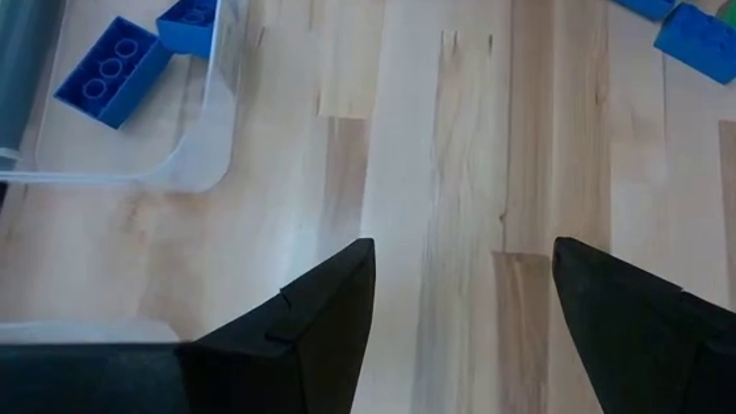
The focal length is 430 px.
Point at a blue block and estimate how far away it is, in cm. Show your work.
Pixel: (107, 87)
Endpoints: (85, 112), (150, 32)
Span in the image = √((150 − 85)² + (112 − 32)²) = 103 px
Physical span ≈ 6.3 cm
Depth = focal length × physical span / span in the image = 430 × 6.3 / 103 = 26.3 cm
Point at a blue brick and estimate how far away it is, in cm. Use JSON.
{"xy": [697, 38], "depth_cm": 31.3}
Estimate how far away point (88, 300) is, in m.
0.261
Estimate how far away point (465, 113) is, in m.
0.307
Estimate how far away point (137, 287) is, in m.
0.265
